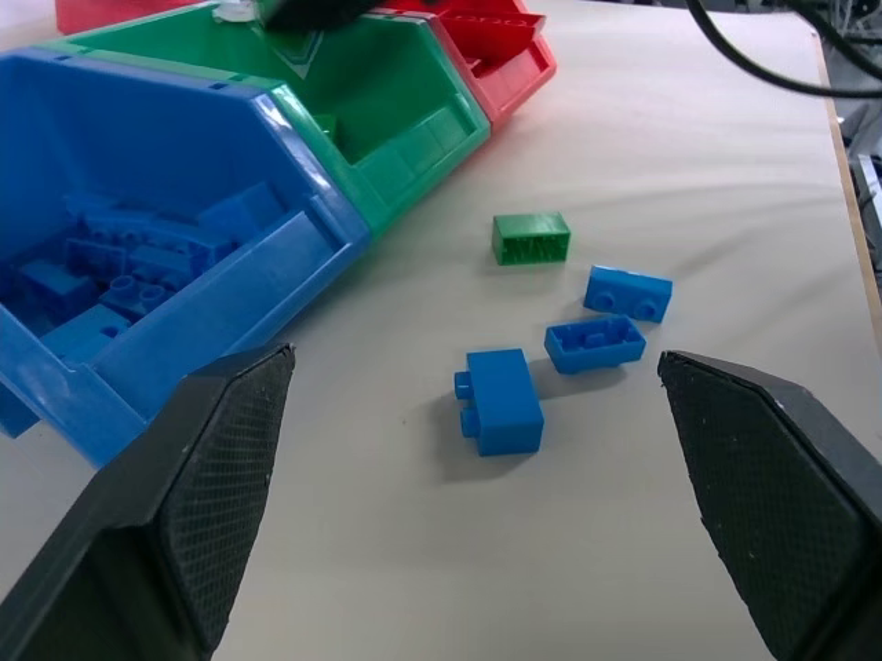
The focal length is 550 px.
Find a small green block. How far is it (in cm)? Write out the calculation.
Position in the image: (531, 237)
Endpoints: (492, 241), (569, 236)
Size in the image = sqrt((569 - 492)^2 + (241 - 236)^2) = 77 px
True size: about 3.6 cm
Depth = focal length * true size / size in the image = 550 * 3.6 / 77 = 25.7 cm
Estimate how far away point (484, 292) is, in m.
0.24
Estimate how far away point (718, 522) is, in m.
0.08
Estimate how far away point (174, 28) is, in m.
0.30
